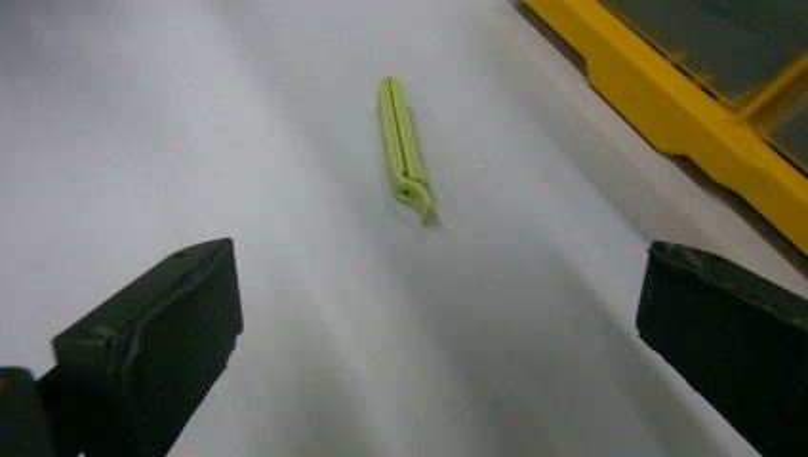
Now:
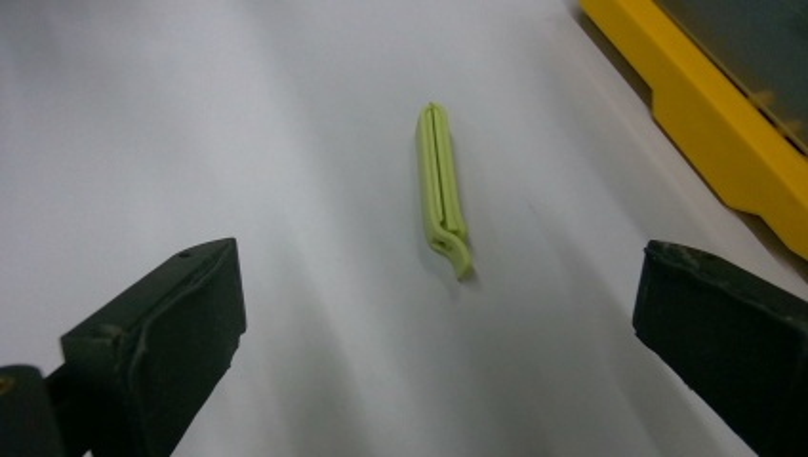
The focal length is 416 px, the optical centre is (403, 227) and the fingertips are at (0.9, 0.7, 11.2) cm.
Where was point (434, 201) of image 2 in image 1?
[396, 156]
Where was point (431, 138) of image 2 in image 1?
[390, 105]
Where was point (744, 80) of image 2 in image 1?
[661, 43]
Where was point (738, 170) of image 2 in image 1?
[665, 118]
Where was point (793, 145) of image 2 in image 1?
[708, 93]
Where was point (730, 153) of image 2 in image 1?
[657, 104]
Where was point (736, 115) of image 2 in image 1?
[658, 72]
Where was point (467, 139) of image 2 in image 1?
[424, 109]
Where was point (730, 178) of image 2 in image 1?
[659, 126]
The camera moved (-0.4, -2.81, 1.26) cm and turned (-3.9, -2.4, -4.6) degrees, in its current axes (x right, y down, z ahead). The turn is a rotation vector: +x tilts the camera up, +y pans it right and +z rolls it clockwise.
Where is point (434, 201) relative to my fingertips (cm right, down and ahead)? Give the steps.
Same point in image 1: (396, 156)
Lens distortion: small
With the camera's turn undone = (396, 156) rotated by (3.9, 2.4, 4.6) degrees = (420, 127)
Shift in y = 127 - 201 = -74 px
Pixels from centre = 127 - 227 = -100 px
Depth = (focal length * move down - pixels from centre * move ahead) / shift = (416 * (-2.81) - (-100) * 1.26) / (-74) = (-1168.96 - (-126)) / (-74) = -1042.96 / (-74) = 14.1 cm
Right of the camera = (x - centre x) * depth / focal length = (434 - 403) * 14.1 / 416 = 1.1 cm
Down from the camera = (y - centre y) * depth / focal length = (201 - 227) * 14.1 / 416 = -0.9 cm
From the fingertips = (right, down, depth) - fingertips = (1.1, -0.9, 14.1) - (0.9, 0.7, 11.2) = (0.2, -1.6, 2.9) cm
If I closed now, would that point be between the fingertips? no
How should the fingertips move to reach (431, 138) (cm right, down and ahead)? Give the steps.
Same point in image 1: (390, 105)
Lens distortion: small
With the camera's turn undone = (390, 105) rotated by (3.9, 2.4, 4.6) degrees = (419, 74)
Shift in y = 74 - 138 = -64 px
Pixels from centre = 74 - 227 = -153 px
Depth = (focal length * move down - pixels from centre * move ahead) / shift = (416 * (-2.81) - (-153) * 1.26) / (-64) = (-1168.96 - (-192.78)) / (-64) = -976.18 / (-64) = 15.3 cm
Right of the camera = (x - centre x) * depth / focal length = (431 - 403) * 15.3 / 416 = 1.0 cm
Down from the camera = (y - centre y) * depth / focal length = (138 - 227) * 15.3 / 416 = -3.3 cm
From the fingertips = (right, down, depth) - fingertips = (1.0, -3.3, 15.3) - (0.9, 0.7, 11.2) = (0.1, -4.0, 4.1) cm
If I closed now, would that point be between the fingertips? no
